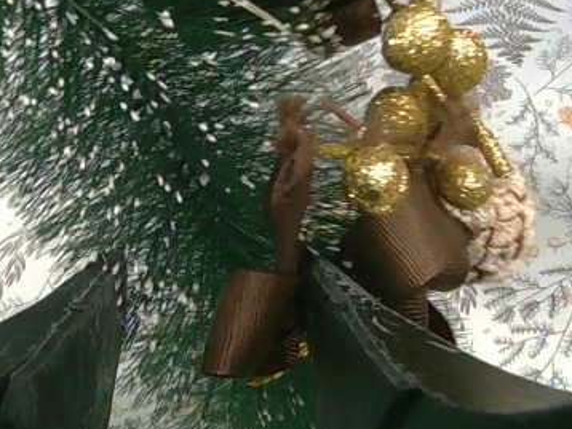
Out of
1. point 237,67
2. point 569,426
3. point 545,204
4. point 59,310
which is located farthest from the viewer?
point 545,204

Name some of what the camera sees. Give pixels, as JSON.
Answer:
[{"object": "bristles", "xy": [56, 42]}]

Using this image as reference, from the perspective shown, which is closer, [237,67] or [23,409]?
[23,409]

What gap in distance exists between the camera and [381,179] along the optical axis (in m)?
0.133

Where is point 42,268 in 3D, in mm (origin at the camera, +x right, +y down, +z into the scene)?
(-182, 41, 451)

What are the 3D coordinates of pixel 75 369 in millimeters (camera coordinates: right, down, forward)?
(-35, 25, 100)

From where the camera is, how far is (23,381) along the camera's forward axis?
7.5cm

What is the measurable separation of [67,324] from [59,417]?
1.4cm

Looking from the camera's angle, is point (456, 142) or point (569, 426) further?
point (456, 142)

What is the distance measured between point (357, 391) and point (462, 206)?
0.066m

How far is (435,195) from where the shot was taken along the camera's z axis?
14.6cm

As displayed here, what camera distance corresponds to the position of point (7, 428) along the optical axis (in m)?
0.069

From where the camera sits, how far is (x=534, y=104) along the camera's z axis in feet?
1.676

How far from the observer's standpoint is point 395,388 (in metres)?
0.075

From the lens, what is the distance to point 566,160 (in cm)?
48.1

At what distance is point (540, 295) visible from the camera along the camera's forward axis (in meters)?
0.424

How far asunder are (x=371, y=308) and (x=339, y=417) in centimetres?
1.9
